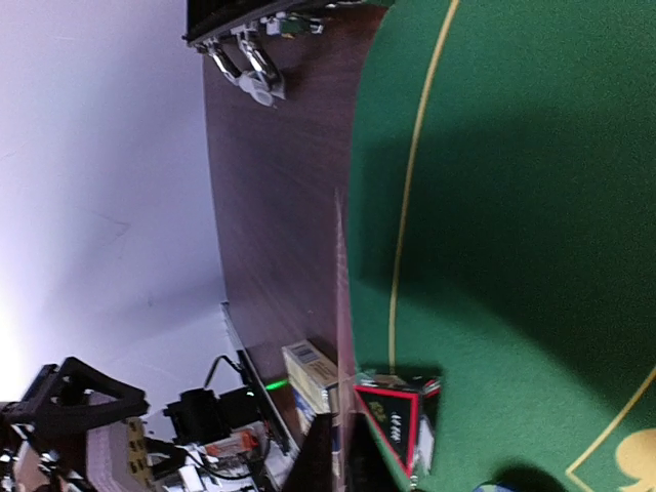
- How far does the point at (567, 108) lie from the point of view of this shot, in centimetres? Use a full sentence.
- The point at (567, 108) appears at a camera distance of 6 cm.
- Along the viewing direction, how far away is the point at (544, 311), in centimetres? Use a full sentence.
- The camera is separated from the point at (544, 311) by 8 cm.
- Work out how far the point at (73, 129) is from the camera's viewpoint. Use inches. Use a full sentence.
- Along the camera's viewing axis, the point at (73, 129) is 15 in out.
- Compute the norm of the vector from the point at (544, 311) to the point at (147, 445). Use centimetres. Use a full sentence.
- The vector from the point at (544, 311) to the point at (147, 445) has a length of 26 cm.
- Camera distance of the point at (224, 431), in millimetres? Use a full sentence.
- Looking through the camera, the point at (224, 431) is about 464 mm away.
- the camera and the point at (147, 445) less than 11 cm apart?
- Nope
